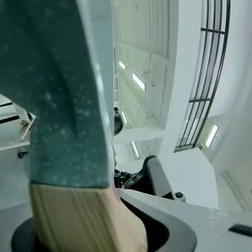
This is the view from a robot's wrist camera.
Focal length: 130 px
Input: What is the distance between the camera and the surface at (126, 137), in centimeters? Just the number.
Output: 303.3
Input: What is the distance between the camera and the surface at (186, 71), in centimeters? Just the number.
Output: 234.9
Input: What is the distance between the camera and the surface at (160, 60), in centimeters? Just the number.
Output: 301.2
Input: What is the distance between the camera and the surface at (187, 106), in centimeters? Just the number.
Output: 282.1
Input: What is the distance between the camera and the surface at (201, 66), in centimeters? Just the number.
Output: 255.9
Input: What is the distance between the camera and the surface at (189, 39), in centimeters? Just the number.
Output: 199.7
